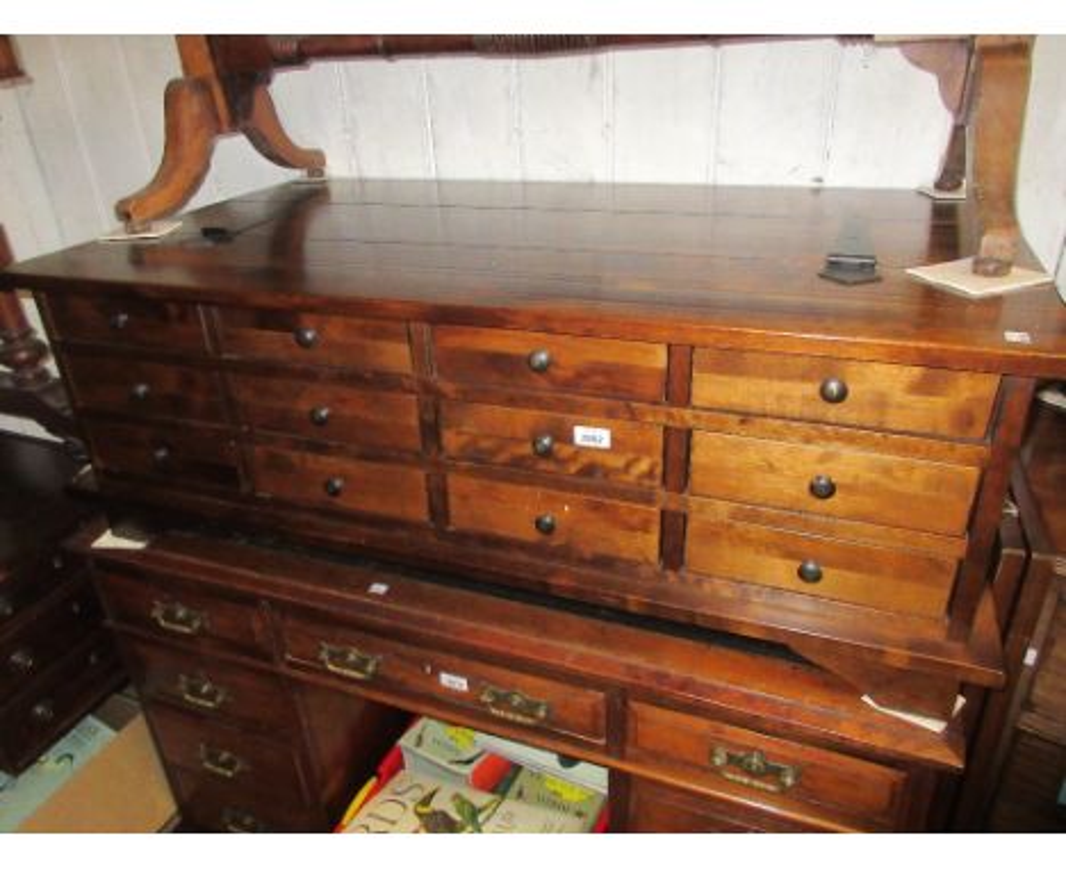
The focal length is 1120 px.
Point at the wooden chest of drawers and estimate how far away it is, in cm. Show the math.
Pixel: (486, 663)
Opposite edges: (124, 643), (957, 766)
Size in pixels = √((957 - 124)² + (766 - 643)²) = 842 px
True size ≈ 115.1 cm
Depth = focal length × true size / size in pixels = 1120 × 115.1 / 842 = 153.1 cm
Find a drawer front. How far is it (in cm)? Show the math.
Pixel: (447, 679)
Opposite edges: (285, 636), (604, 723)
Size in pixels = √((604 - 285)² + (723 - 636)²) = 331 px
True size ≈ 45.6 cm
Depth = focal length × true size / size in pixels = 1120 × 45.6 / 331 = 154.3 cm
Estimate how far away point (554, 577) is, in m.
1.42
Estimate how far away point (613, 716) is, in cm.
146.0
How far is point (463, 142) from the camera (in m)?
1.84
